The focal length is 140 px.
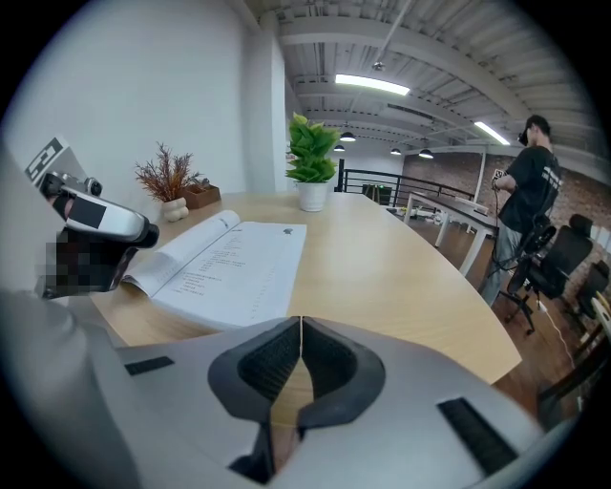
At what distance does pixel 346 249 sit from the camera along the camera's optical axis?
0.260 m

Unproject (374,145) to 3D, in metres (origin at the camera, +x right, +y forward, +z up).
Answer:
(2.490, 4.156, 3.521)

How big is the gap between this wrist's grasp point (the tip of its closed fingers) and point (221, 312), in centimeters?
8.3

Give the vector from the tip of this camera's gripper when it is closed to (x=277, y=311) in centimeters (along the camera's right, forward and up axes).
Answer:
(-2.0, 3.2, -1.4)

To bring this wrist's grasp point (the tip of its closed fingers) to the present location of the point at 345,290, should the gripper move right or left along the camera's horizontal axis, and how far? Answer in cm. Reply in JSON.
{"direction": "right", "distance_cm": 6.0}

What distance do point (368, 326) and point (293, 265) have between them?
0.403 ft

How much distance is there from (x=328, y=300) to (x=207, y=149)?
1.134 meters

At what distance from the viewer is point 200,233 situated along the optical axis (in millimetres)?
241

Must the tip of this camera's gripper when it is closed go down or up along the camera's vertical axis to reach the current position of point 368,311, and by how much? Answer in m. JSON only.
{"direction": "down", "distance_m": 0.020}

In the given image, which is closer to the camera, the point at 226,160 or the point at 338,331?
the point at 338,331

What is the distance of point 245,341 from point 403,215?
405.7 cm

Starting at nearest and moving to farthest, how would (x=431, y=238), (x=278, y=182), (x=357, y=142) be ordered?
(x=278, y=182) < (x=431, y=238) < (x=357, y=142)

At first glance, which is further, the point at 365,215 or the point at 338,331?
the point at 365,215

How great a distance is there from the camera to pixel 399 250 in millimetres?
255

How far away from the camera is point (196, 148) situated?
25.86 inches

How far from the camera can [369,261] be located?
0.228m

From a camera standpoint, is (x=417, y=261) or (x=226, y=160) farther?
(x=226, y=160)

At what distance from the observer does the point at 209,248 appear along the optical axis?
0.777 feet

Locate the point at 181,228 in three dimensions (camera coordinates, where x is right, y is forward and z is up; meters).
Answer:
(-0.387, 0.379, 0.056)

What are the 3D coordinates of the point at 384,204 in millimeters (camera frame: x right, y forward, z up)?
(2183, 3534, 1120)

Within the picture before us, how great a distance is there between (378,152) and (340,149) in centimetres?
140.7

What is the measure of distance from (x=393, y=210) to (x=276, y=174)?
10.677 ft

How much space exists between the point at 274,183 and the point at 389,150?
17.344ft

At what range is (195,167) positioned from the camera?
689mm

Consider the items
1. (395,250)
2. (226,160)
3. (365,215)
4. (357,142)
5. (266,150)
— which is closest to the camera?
(395,250)

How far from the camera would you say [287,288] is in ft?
0.548

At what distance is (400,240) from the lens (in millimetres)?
297
